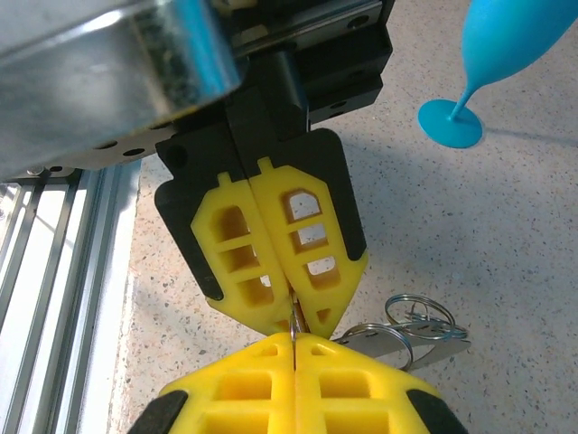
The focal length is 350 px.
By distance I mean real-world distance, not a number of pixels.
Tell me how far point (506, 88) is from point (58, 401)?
1.843 ft

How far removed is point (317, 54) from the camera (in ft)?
0.346

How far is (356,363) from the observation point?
0.073 metres

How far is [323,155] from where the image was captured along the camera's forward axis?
9.1 centimetres

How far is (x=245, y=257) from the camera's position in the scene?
0.107 meters

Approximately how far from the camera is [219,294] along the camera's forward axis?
4.14 inches

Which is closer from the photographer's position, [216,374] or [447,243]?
[216,374]

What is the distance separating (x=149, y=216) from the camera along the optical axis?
0.315m

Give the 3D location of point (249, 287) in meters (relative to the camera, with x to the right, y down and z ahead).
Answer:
(-0.012, 0.021, 0.109)

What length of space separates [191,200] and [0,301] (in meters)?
0.272

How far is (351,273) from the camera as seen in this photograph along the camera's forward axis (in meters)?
0.104

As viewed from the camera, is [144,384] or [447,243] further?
[447,243]

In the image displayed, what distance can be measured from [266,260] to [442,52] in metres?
0.488

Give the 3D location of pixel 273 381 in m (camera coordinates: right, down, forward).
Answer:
(-0.003, 0.031, 0.068)

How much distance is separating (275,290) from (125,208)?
0.263 metres

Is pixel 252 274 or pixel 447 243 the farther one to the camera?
pixel 447 243

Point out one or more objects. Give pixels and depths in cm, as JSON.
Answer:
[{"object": "aluminium rail", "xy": [55, 299], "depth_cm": 27.4}]

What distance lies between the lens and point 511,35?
0.275 metres
